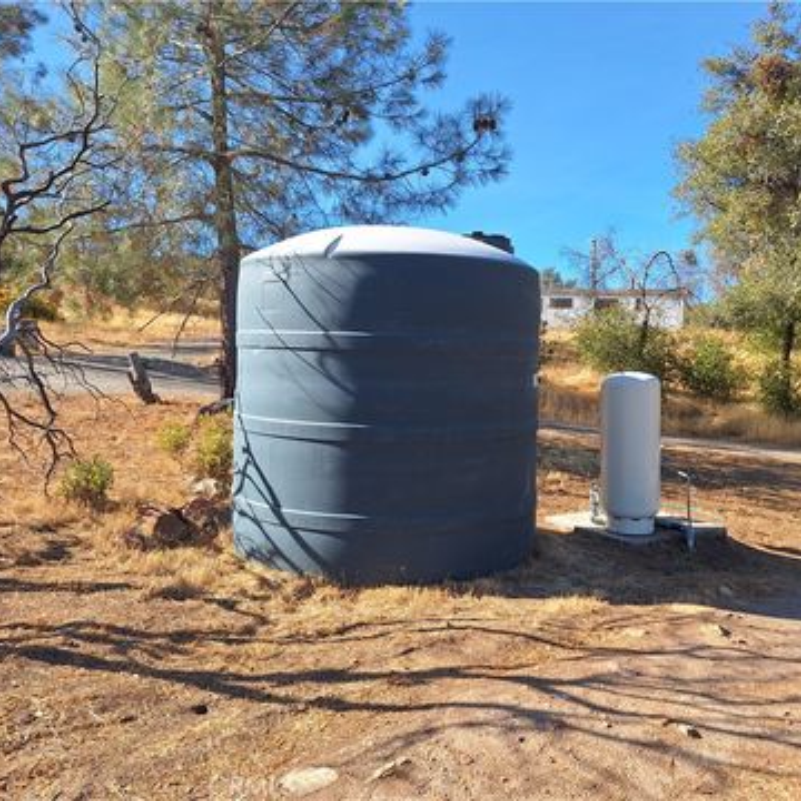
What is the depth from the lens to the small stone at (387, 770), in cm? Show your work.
Edge pixels: (369, 779), (410, 760)
Real size across the line of sight: about 16.2 cm
Size in the image = sqrt((410 - 369)^2 + (779 - 760)^2) = 45 px
Focal length: about 870 px
Depth = focal length * real size / size in the image = 870 * 16.2 / 45 = 313.2 cm
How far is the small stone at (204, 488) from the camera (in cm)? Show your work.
Edge pixels: (190, 488), (221, 488)
Real size across the line of sight: about 26.5 cm
Size in the image = 221 - 190 = 31 px
Depth = focal length * real size / size in the image = 870 * 26.5 / 31 = 743.7 cm
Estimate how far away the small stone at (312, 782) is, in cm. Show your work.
Edge pixels: (279, 784), (339, 774)
Real size across the line of sight: about 21.5 cm
Size in the image = sqrt((339 - 279)^2 + (784 - 774)^2) = 61 px
Depth = focal length * real size / size in the image = 870 * 21.5 / 61 = 306.6 cm
